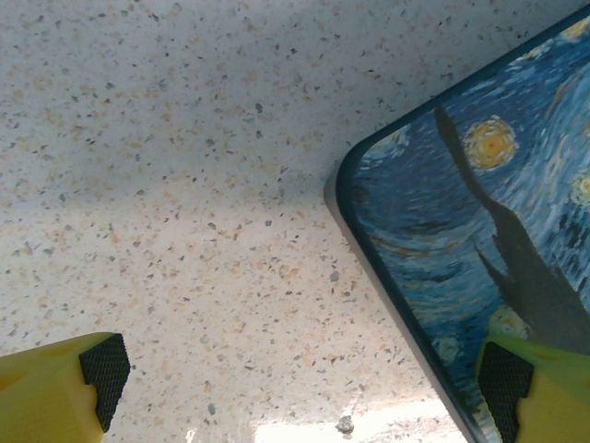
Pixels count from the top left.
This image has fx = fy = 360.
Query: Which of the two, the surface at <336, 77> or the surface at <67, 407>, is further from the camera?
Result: surface at <336, 77>
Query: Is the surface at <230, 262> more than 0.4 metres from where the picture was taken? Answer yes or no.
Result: No.
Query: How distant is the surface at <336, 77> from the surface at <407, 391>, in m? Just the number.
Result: 0.149
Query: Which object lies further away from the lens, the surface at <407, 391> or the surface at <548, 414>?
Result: surface at <407, 391>
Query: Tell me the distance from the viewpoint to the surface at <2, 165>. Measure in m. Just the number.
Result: 0.163
